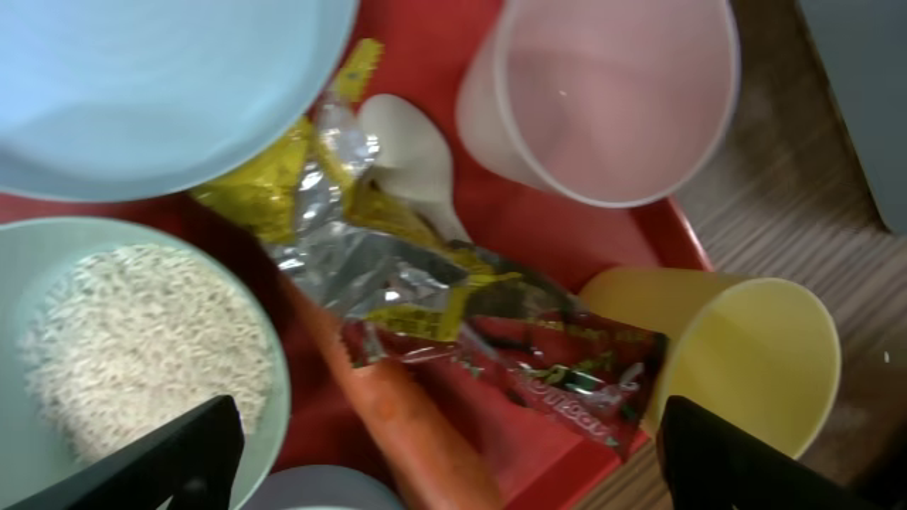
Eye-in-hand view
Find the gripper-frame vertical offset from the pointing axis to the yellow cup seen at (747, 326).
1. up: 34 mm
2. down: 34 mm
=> 2.
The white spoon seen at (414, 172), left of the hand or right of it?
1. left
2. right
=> 1.
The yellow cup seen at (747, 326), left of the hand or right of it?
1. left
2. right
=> 2.
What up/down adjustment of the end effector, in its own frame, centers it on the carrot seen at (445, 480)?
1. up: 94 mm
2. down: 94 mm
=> 2.
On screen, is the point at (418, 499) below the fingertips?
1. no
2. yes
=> 2.
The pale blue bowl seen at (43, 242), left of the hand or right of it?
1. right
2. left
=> 2.
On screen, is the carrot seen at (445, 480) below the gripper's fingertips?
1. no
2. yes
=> 2.
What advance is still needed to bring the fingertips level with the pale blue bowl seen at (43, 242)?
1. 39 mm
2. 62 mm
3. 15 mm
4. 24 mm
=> 2.
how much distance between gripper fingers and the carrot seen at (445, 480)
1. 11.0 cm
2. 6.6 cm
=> 1.
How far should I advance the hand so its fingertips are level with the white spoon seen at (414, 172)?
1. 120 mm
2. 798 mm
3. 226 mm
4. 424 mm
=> 1.
